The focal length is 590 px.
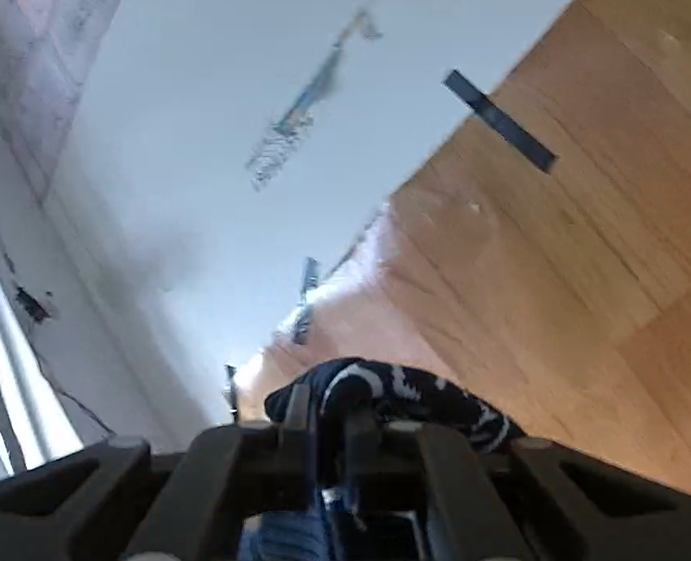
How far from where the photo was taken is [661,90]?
0.318m

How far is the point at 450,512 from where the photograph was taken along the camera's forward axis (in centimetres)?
7.2

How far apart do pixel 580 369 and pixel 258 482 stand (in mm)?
366

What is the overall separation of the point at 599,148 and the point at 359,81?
20.7 centimetres

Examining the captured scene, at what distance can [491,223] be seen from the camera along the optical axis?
418 mm

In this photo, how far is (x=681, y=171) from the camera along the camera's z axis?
0.324m

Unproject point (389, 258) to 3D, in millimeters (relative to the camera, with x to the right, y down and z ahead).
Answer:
(36, -18, 486)

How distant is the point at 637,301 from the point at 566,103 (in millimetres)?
140

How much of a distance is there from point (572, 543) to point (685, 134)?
33.3 cm

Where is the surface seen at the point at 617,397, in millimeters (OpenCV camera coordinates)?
(196, 84, 388)

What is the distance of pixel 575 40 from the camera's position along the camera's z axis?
0.344 meters

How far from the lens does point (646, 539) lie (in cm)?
6.2

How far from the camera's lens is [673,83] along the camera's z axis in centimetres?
31.3

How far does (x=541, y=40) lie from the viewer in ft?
1.178

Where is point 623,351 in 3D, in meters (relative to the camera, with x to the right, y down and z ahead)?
(0.194, 0.050, 0.378)

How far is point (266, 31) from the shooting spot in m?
0.509
